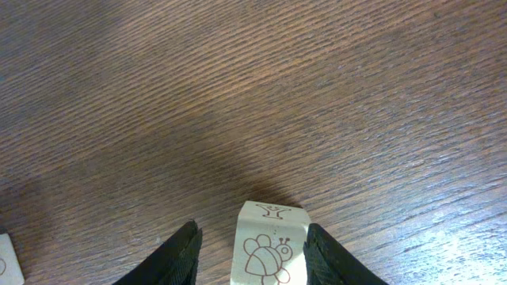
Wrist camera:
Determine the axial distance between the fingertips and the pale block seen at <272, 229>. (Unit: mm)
7

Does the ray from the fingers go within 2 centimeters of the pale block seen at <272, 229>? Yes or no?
Yes.

